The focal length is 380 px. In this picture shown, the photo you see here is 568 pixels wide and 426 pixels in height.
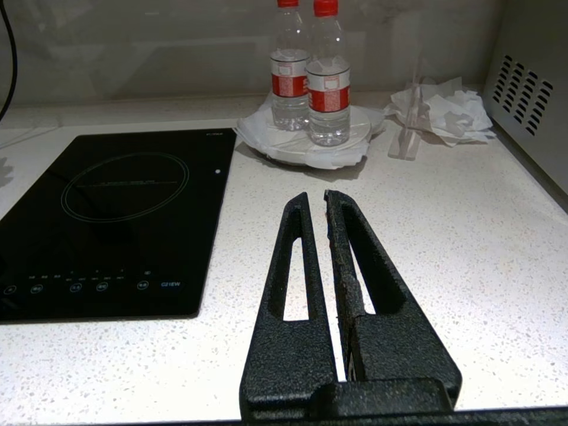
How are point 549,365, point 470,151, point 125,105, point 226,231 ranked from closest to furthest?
point 549,365 < point 226,231 < point 470,151 < point 125,105

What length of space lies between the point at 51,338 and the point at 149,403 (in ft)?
0.45

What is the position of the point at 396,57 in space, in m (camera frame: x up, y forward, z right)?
(0.287, 0.697, 0.207)

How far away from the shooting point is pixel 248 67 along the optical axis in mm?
715

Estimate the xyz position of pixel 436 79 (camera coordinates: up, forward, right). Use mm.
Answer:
(256, 722, 292)

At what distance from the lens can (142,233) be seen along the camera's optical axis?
0.49 meters

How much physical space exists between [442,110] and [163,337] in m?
0.55

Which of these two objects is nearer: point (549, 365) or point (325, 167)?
point (549, 365)

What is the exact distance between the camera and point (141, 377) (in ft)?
1.13

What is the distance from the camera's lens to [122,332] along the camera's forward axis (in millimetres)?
383

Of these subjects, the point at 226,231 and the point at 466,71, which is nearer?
the point at 226,231

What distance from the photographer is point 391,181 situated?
22.05 inches

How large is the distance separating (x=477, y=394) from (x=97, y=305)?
0.38m

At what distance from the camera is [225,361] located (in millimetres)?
352

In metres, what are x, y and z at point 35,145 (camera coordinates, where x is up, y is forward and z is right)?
(0.125, 0.711, -0.460)

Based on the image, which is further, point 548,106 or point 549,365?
point 548,106

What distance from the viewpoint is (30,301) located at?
415 millimetres

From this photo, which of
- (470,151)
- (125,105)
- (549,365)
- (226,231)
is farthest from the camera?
(125,105)

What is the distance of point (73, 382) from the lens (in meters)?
0.34

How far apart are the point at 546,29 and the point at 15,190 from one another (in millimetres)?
810

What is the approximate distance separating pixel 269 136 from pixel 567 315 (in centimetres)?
45.4

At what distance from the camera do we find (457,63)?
0.70m

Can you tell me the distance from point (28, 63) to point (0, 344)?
0.56 m
